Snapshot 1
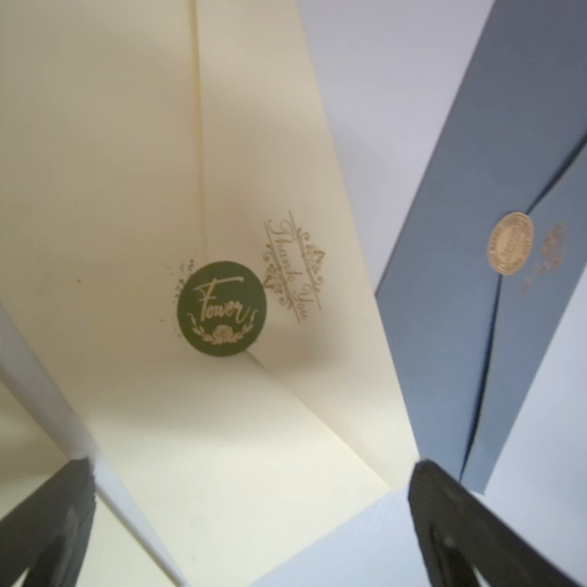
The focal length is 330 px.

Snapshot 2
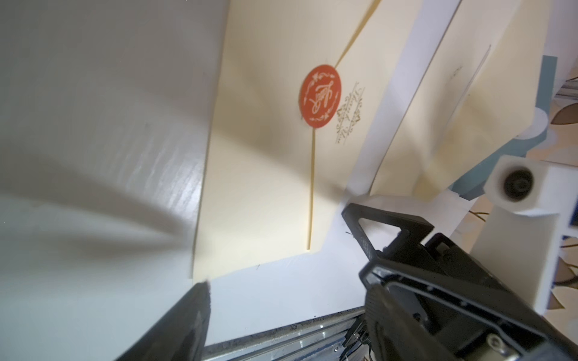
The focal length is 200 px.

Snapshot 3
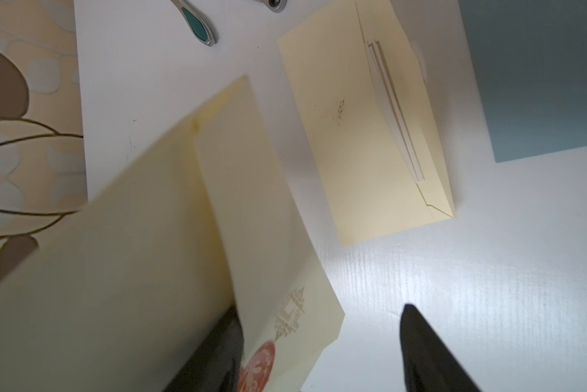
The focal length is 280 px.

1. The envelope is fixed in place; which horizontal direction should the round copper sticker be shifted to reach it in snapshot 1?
left
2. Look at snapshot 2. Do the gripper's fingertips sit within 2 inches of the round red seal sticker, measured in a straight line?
no
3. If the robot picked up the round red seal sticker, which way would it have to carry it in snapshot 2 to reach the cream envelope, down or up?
up
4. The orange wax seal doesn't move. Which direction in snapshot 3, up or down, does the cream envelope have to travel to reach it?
down
